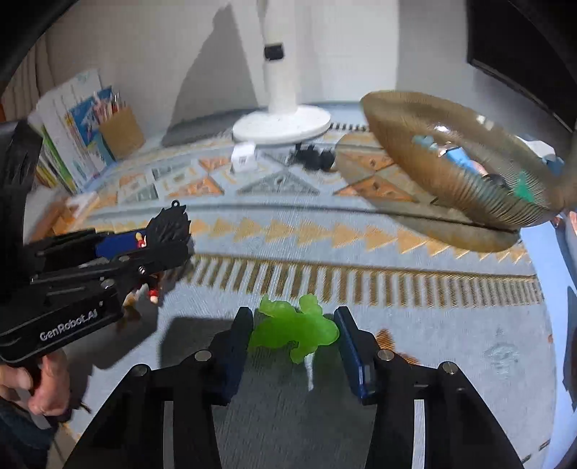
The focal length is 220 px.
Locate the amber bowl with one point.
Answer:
[451,159]

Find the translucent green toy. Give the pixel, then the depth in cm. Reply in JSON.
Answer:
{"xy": [294, 330], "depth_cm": 10.7}

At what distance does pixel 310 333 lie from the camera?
106 mm

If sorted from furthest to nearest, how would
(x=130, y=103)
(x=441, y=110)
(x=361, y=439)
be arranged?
(x=130, y=103)
(x=441, y=110)
(x=361, y=439)

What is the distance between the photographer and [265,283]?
5.97 inches

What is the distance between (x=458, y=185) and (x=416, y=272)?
7.2 centimetres

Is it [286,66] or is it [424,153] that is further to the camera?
[286,66]

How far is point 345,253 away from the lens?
0.522ft

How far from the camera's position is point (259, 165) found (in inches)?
9.87

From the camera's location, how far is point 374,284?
0.141m

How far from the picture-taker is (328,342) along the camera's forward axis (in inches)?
4.09

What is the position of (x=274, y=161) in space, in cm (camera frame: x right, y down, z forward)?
(-1.9, -11.4, 25.2)

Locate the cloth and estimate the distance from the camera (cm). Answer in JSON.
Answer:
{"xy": [433, 325], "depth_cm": 11.7}

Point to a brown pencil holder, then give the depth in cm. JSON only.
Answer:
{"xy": [121, 132], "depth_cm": 34.5}

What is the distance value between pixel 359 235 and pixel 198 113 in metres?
0.468

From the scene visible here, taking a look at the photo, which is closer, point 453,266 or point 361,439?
point 361,439

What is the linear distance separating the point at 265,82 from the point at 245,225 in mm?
270

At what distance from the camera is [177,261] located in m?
0.136

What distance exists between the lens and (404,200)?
18.8 cm

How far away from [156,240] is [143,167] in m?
0.300

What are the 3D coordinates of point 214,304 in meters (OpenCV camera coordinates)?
(-0.053, 0.034, 0.145)

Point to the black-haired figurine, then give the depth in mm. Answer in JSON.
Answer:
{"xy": [170, 226], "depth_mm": 141}
